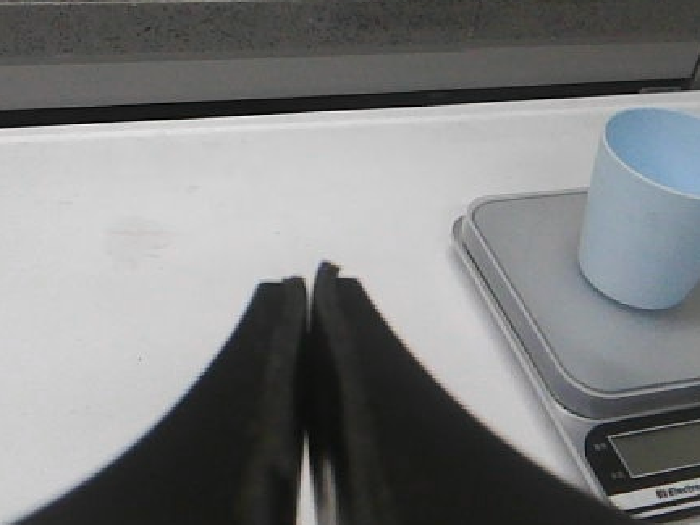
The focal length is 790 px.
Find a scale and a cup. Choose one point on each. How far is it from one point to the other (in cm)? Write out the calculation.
Scale: at (684, 409), depth ≈ 38.0 cm
Cup: at (663, 239), depth ≈ 37.3 cm
Difference across the image ≈ 8.2 cm
Depth difference = 38.0 - 37.3 = 0.7 cm
Total distance = √(difference across the image² + depth difference²) = √(8.2² + 0.7²) = 8.2 cm
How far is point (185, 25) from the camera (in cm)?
53.9
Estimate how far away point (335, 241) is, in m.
0.491
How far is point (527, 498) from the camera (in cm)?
6.4
